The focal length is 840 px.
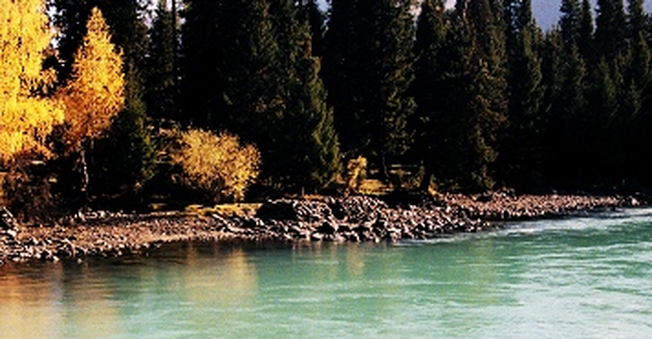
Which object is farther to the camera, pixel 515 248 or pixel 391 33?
pixel 391 33

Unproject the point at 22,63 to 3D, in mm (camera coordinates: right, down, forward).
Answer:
(-12971, -4545, 35077)

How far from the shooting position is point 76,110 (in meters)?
39.1

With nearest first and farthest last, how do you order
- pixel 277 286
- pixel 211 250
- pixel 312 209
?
pixel 277 286, pixel 211 250, pixel 312 209

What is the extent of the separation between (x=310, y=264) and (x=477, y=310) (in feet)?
28.7

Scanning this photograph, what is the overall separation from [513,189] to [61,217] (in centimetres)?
3179

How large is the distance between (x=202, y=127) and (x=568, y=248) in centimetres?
2621

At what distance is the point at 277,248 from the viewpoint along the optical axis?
31.7 metres

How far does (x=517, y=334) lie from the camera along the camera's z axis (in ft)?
56.9

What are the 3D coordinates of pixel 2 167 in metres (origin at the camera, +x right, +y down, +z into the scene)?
(-15.21, -0.09, 38.59)

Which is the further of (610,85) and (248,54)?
(610,85)

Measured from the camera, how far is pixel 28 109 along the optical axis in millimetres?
34690

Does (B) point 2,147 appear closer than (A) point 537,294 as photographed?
No

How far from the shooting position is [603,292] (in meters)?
21.9

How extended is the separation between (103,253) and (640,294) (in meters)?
17.4

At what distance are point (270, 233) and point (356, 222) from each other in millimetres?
5391

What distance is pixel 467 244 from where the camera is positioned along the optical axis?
106ft

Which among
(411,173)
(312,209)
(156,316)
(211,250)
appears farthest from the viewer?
(411,173)

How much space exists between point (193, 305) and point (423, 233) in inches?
704

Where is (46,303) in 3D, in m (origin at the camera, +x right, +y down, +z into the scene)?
(-6.80, 3.25, 20.06)

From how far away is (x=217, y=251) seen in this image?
30397 millimetres

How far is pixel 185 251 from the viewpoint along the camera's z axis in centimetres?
3029

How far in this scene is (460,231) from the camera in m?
37.3
